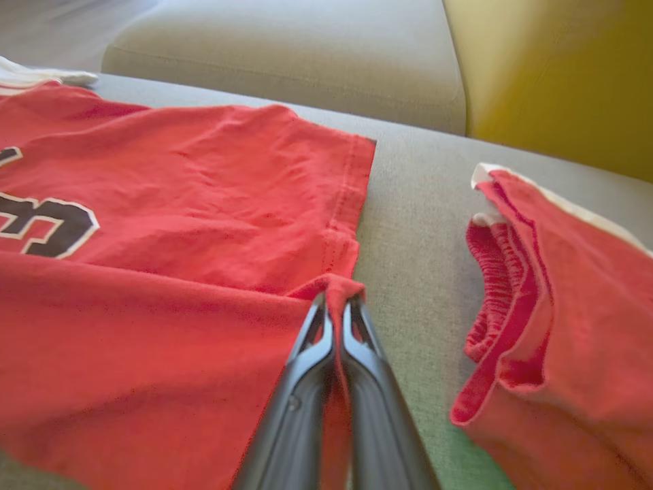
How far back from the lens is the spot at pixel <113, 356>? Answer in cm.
approx. 12.3 centimetres
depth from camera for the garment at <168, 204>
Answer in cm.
approx. 18.9 centimetres
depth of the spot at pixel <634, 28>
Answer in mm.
approx. 348 millimetres
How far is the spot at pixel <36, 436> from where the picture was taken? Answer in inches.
approx. 4.3 inches
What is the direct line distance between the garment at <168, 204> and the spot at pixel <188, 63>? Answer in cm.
approx. 39.5 centimetres
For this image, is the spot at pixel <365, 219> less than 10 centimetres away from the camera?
no
